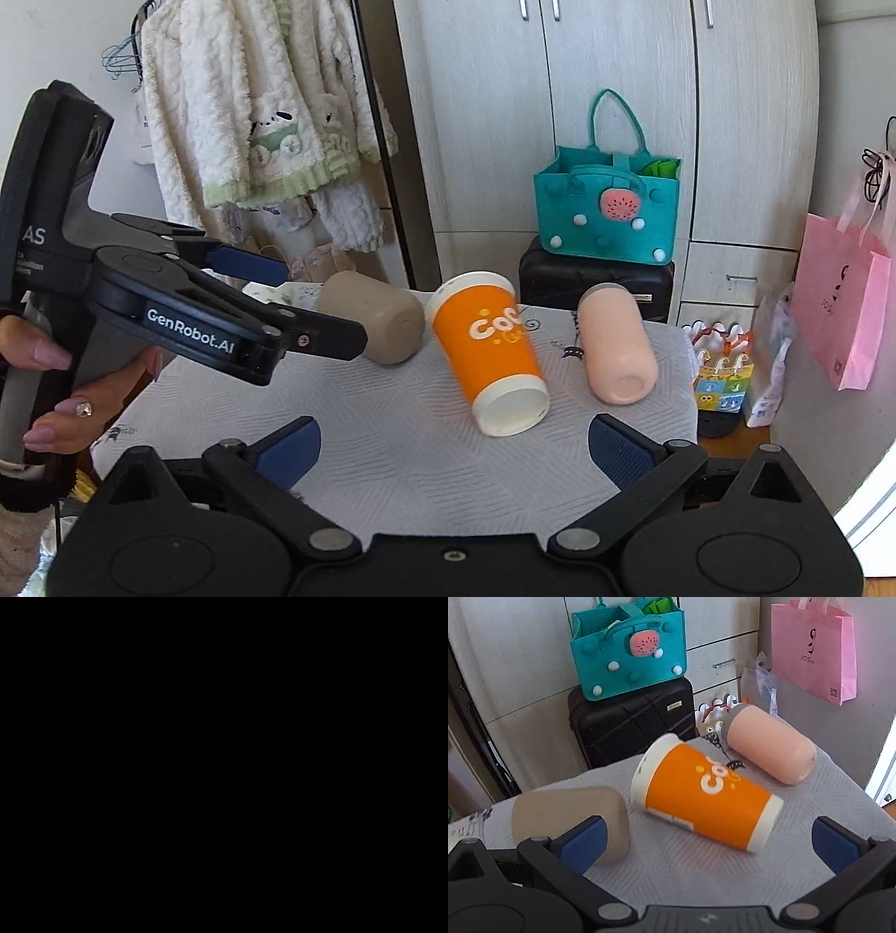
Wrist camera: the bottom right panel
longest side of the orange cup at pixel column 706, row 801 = 5.5 inches
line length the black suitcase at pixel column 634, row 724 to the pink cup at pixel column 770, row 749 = 22.6 inches
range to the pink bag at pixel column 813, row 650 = 35.0 inches
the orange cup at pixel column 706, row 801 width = 2.8 inches
